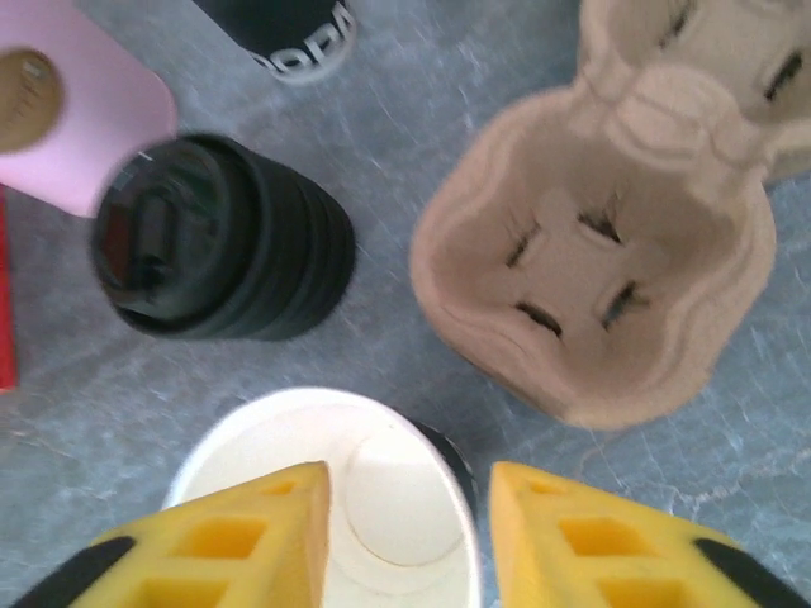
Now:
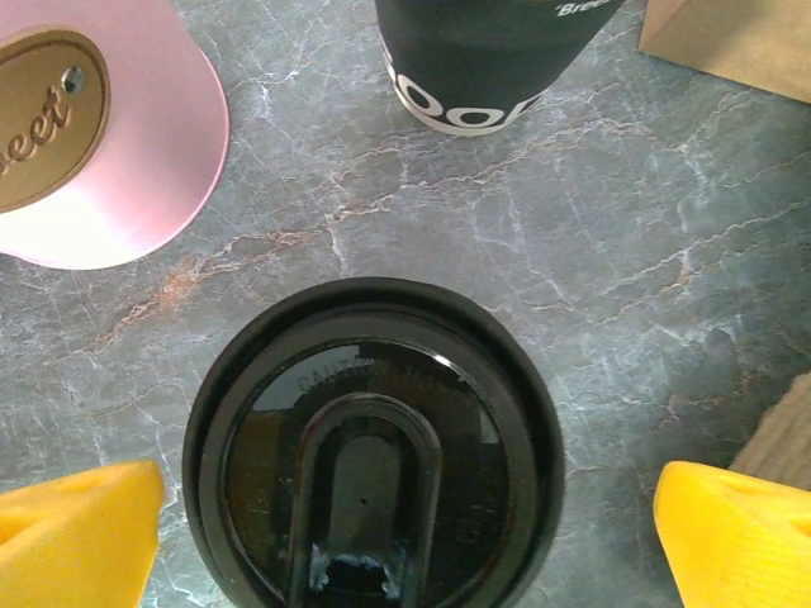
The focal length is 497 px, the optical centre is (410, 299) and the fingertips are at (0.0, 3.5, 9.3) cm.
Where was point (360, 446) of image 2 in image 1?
[150, 201]
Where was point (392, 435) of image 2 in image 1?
[163, 195]
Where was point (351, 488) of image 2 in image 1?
[148, 221]
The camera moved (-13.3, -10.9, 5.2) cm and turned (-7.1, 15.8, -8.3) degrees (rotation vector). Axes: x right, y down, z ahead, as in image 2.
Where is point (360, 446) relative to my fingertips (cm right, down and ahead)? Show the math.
In image 1: (150, 201)
Lens distortion: small
Corrected for the turn = (150, 201) rotated by (7.1, -15.8, 8.3) degrees = (-49, 47)
Shift in x = -49 − 360 = -409 px
Pixels from centre = -49 − 410 = -459 px
Depth = (focal length × move right − pixels from centre × move ahead) ÷ shift = (497 × (-13.3) − (-459) × 5.2) ÷ (-409) = (-6610.1 − (-2386.8)) ÷ (-409) = -4223.3 ÷ (-409) = 10.3 cm
Right of the camera = (x − centre x) × depth ÷ focal length = (360 − 410) × 10.3 ÷ 497 = -1.0 cm
Down from the camera = (y − centre y) × depth ÷ focal length = (446 − 299) × 10.3 ÷ 497 = 3.0 cm
From the fingertips = (right, down, depth) − fingertips = (-1.0, 3.0, 10.3) − (0.0, 3.5, 9.3) = (-1.0, -0.5, 1.0) cm
Between the fingers? maybe
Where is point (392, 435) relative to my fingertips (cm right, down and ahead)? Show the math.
In image 1: (163, 195)
Lens distortion: small
Corrected for the turn = (163, 195) rotated by (7.1, -15.8, 8.3) degrees = (-29, 43)
Shift in x = -29 − 392 = -421 px
Pixels from centre = -29 − 410 = -439 px
Depth = (focal length × move right − pixels from centre × move ahead) ÷ shift = (497 × (-13.3) − (-439) × 5.2) ÷ (-421) = (-6610.1 − (-2282.8)) ÷ (-421) = -4327.3 ÷ (-421) = 10.3 cm
Right of the camera = (x − centre x) × depth ÷ focal length = (392 − 410) × 10.3 ÷ 497 = -0.4 cm
Down from the camera = (y − centre y) × depth ÷ focal length = (435 − 299) × 10.3 ÷ 497 = 2.8 cm
From the fingertips = (right, down, depth) − fingertips = (-0.4, 2.8, 10.3) − (0.0, 3.5, 9.3) = (-0.4, -0.7, 1.0) cm
Between the fingers? maybe
